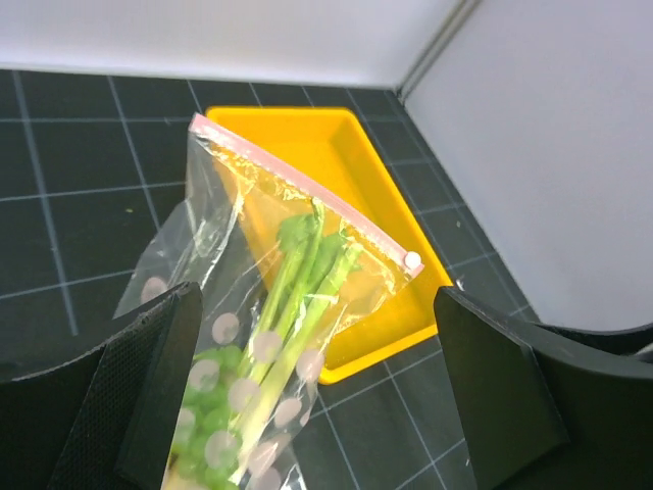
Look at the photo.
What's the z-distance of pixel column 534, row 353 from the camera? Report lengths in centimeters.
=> 8.3 centimeters.
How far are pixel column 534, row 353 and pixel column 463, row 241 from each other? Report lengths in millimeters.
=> 656 millimeters.
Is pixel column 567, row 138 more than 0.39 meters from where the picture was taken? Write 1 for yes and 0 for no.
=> 1
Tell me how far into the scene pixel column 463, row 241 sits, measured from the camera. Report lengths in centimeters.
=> 70.7 centimeters.
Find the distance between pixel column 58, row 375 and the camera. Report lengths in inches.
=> 2.7 inches.
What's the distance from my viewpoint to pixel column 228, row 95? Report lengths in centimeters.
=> 62.7 centimeters.
